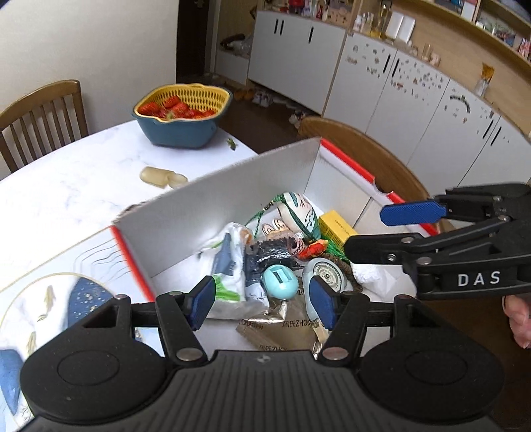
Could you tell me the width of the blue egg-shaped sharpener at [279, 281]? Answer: about 3.0 cm
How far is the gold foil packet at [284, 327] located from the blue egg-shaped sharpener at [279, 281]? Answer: about 4.6 cm
